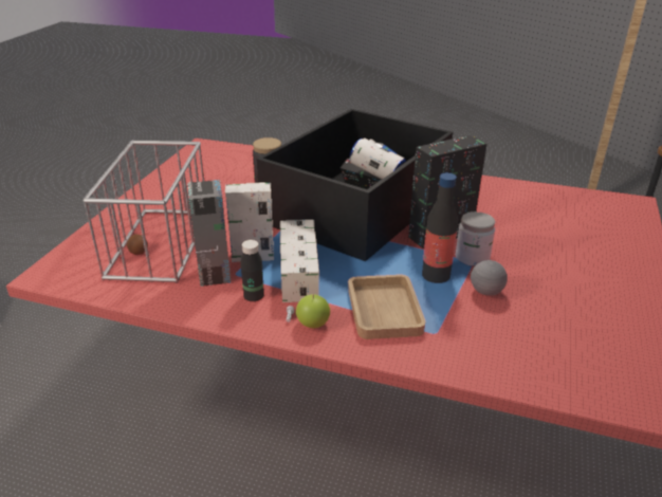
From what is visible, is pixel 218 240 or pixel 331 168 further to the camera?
pixel 331 168

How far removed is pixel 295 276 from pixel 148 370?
1.116 m

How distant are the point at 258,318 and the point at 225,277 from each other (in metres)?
0.141

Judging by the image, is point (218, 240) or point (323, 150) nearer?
point (218, 240)

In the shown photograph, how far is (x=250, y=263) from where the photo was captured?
120.2cm

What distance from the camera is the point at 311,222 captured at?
4.509 ft

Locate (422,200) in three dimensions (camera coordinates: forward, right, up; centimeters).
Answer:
(137.3, 19.9, 10.5)

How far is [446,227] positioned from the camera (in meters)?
1.237

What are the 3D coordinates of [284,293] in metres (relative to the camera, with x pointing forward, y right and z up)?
(1.235, -0.091, -0.089)

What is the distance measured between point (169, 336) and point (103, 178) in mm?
1092

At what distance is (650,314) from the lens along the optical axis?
122.8cm

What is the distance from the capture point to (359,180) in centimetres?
157.8

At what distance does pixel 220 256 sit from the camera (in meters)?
1.262

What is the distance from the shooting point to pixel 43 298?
127.1 centimetres

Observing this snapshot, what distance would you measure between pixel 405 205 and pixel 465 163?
17.7 cm

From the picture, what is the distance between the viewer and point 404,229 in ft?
4.900

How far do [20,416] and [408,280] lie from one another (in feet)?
4.577

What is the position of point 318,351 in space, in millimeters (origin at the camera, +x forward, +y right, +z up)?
(1126, -22, -187)

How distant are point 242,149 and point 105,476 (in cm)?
103.5

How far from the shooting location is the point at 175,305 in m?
1.237
